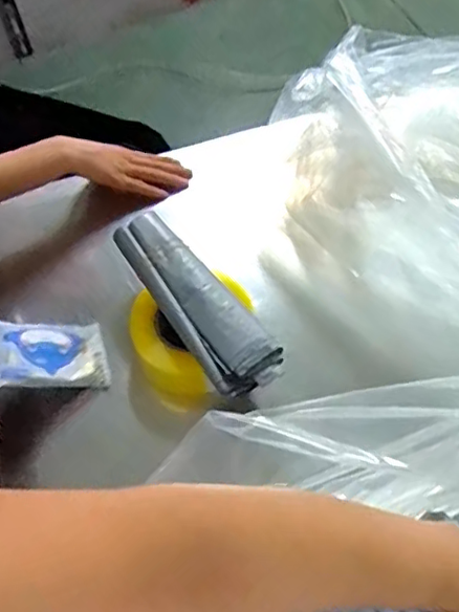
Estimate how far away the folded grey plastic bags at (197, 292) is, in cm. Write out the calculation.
Opposite edges: (136, 214), (262, 385)
Physical size ≈ 23.0 cm
Size in the image = √((262 − 136)² + (385 − 214)²) = 212 px
Focal length ≈ 640 px
Depth = focal length × physical size / size in the image = 640 × 23.0 / 212 = 69.4 cm
